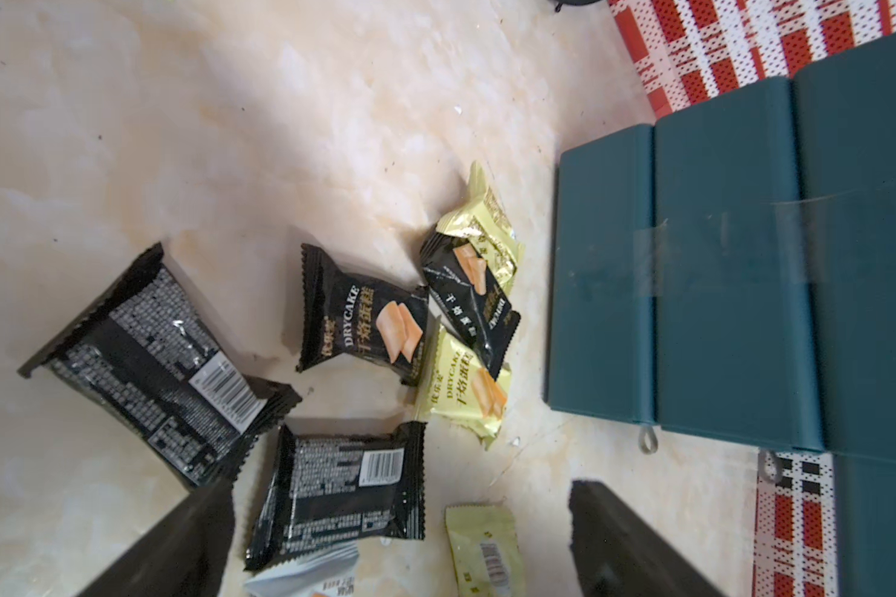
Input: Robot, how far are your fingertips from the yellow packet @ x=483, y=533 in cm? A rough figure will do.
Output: ~18 cm
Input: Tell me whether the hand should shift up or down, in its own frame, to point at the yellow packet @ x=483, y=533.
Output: down
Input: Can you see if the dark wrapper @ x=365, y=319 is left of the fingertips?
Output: yes
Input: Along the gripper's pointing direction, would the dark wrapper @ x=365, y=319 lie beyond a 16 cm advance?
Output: no
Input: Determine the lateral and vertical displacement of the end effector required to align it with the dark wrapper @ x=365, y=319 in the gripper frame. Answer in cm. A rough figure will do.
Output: left by 2 cm / down by 2 cm
